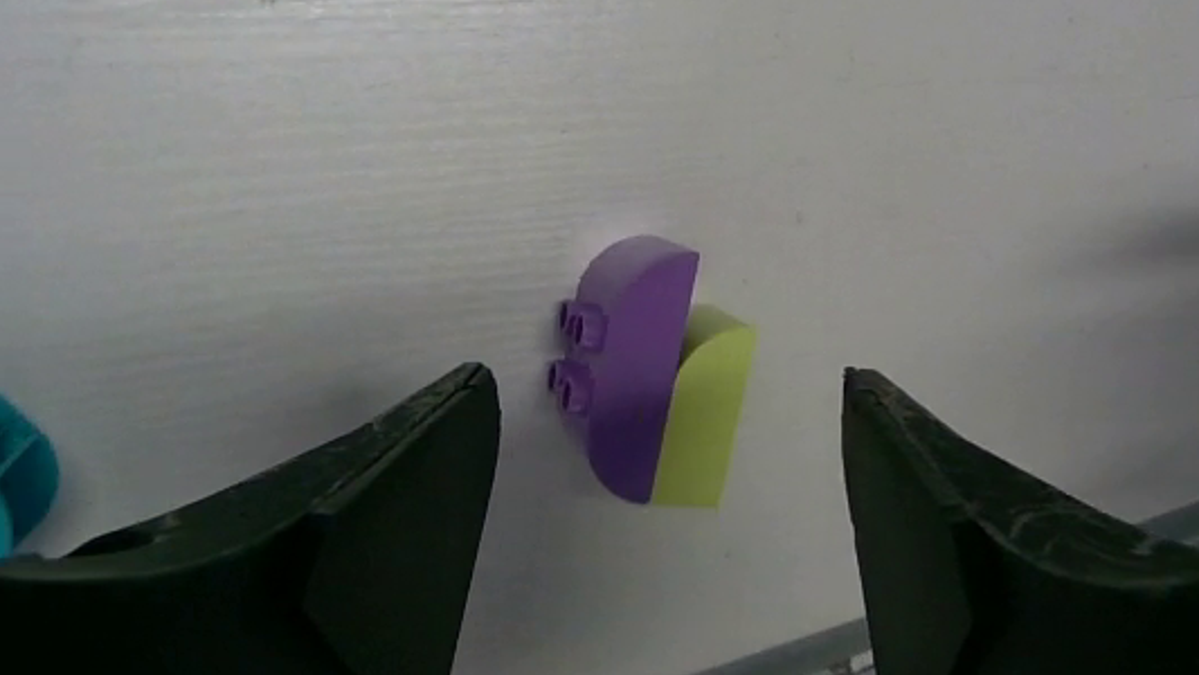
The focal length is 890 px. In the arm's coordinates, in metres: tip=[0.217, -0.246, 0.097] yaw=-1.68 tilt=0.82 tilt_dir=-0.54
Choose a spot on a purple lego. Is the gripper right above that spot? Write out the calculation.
Purple lego: pixel (621, 325)
Going straight down, the gripper lands at: (540, 303)
Offset right in the image ≈ 0.011 m
Offset up in the image ≈ -0.001 m
Image right, in the arm's axes = (cos(yaw), sin(yaw)) = (cos(-1.68), sin(-1.68)) = (-0.109, -0.994)
Image up, in the arm's axes = (-sin(yaw), cos(yaw)) = (0.994, -0.109)
Move = offset right · image right + offset up · image up = 0.011 · (-0.109, -0.994) + (-0.001) · (0.994, -0.109) = (-0.002, -0.011) m
New position = tip + move = (0.217, -0.246) + (-0.002, -0.011) = (0.215, -0.257) m
Distance to move = √((-0.002)² + (-0.011)²) = 0.011 m
Lined up (within 0.02 m)? 0.011 < 0.02, so yes
